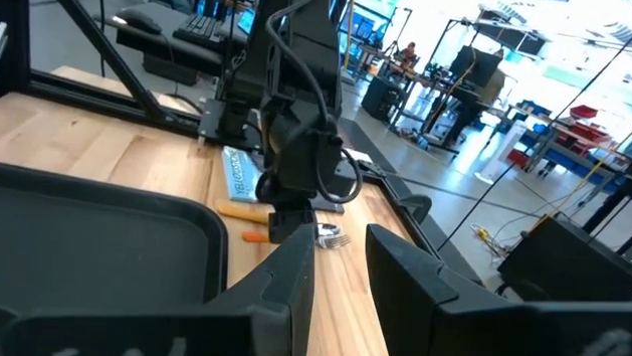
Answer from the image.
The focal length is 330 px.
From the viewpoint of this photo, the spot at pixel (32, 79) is 58.3 cm away.
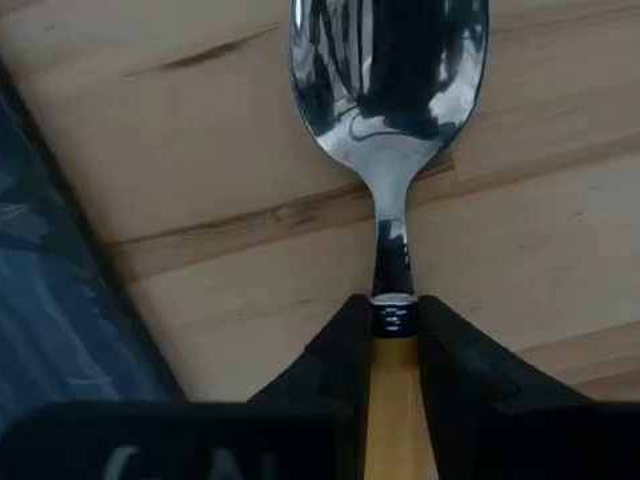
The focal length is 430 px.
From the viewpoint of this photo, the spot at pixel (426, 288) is 9.7 cm away.
